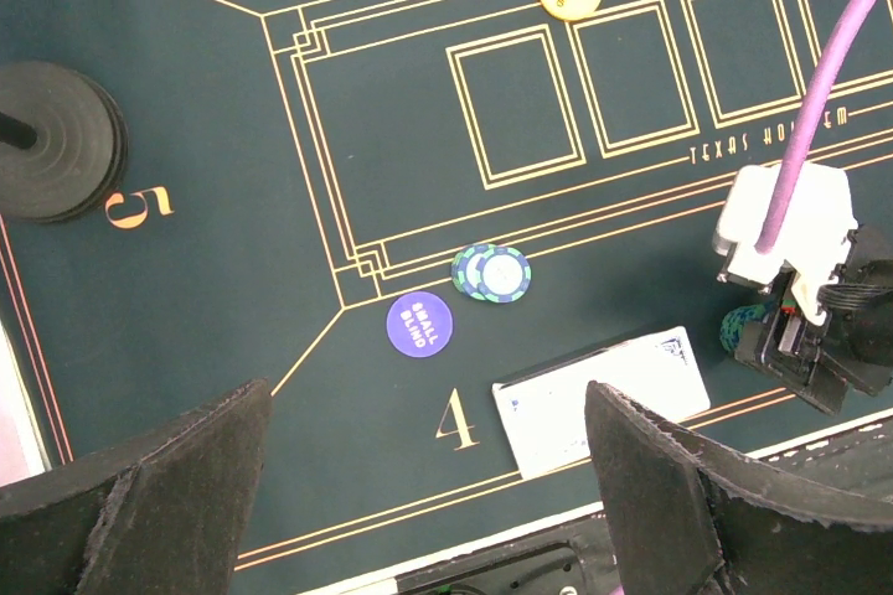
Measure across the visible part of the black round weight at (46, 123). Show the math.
Actual size ≈ 10.5 cm
Edge pixels: (16, 217), (65, 69)
Size in pixels = √((65 − 16)² + (217 − 69)²) = 156 px
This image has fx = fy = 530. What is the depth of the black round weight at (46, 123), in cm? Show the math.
Depth = focal length × actual size / size in pixels = 530 × 10.5 / 156 = 35.7 cm
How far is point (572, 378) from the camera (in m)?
0.38
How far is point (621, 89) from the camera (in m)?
0.40
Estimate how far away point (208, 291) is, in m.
0.38
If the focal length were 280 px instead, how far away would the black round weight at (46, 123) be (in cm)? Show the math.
Depth = focal length × actual size / size in pixels = 280 × 10.5 / 156 = 18.8 cm
